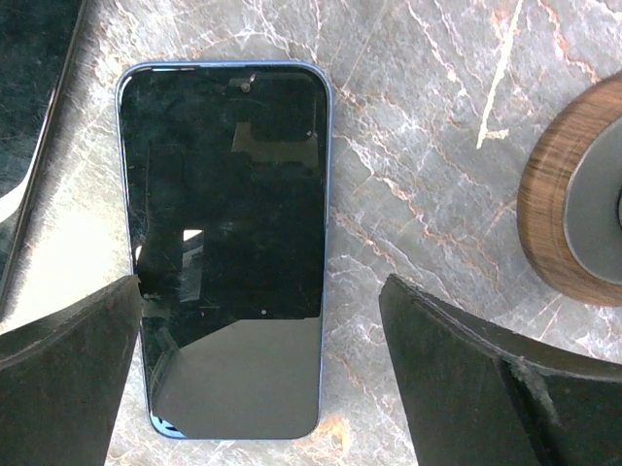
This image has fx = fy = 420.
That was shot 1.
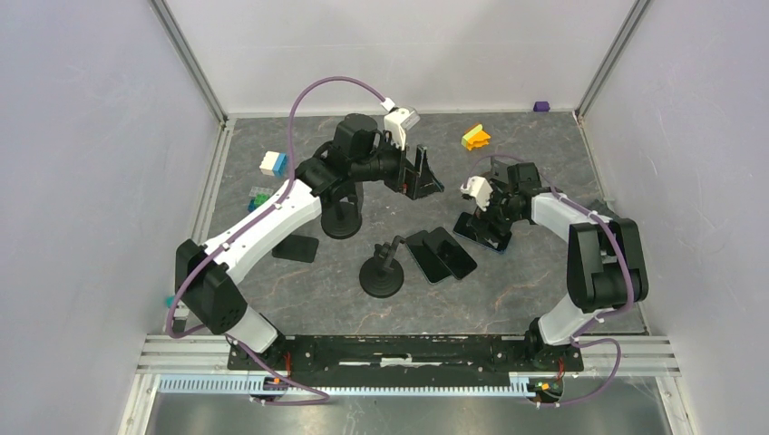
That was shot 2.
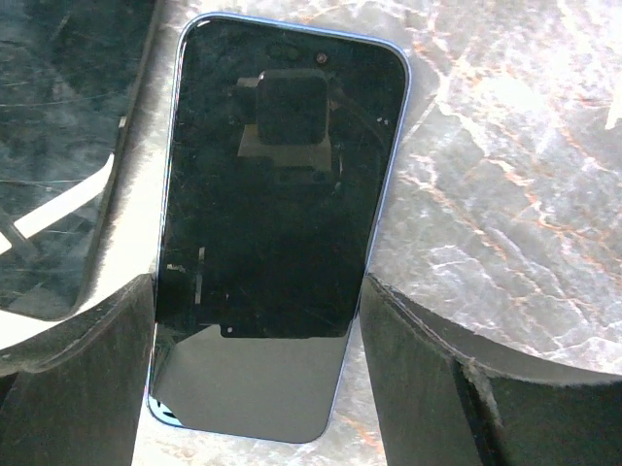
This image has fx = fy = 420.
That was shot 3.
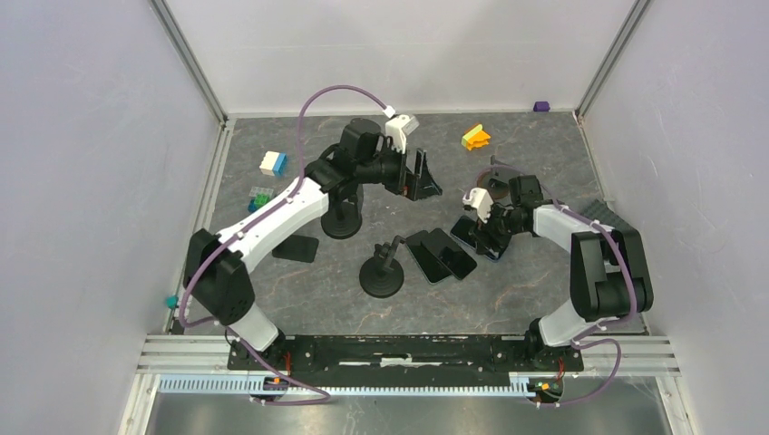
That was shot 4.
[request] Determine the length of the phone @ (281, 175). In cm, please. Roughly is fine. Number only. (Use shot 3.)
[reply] 15
